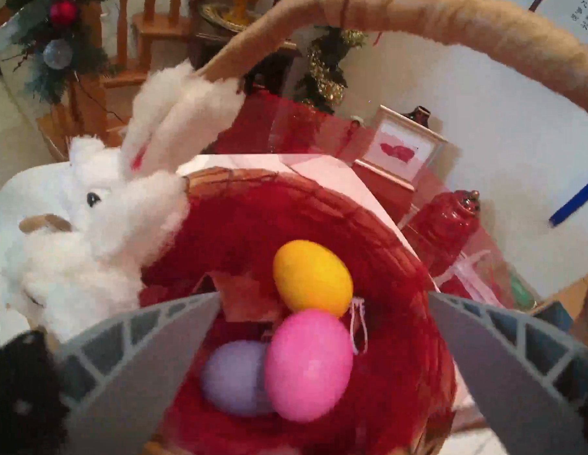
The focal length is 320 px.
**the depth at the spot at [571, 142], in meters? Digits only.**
0.95

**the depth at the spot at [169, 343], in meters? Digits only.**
0.09

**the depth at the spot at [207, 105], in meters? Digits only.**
0.12

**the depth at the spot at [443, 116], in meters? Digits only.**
1.27

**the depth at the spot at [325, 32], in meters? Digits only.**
1.06

